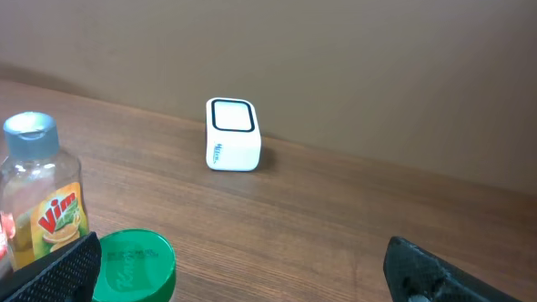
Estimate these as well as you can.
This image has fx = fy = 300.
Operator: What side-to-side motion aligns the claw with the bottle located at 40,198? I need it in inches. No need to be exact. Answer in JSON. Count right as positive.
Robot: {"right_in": -6}
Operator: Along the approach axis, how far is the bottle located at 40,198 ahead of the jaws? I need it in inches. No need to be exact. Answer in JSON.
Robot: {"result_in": 4}
